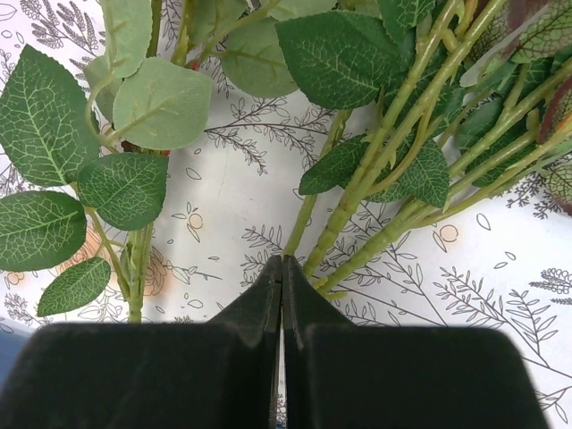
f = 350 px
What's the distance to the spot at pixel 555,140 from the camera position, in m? ~0.113 m
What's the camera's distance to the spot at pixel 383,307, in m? ~0.160 m
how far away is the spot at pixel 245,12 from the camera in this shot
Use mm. ~137 mm
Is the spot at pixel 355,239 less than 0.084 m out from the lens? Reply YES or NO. NO
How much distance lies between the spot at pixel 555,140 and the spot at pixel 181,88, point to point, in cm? ~12.3 cm
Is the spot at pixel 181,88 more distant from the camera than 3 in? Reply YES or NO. YES
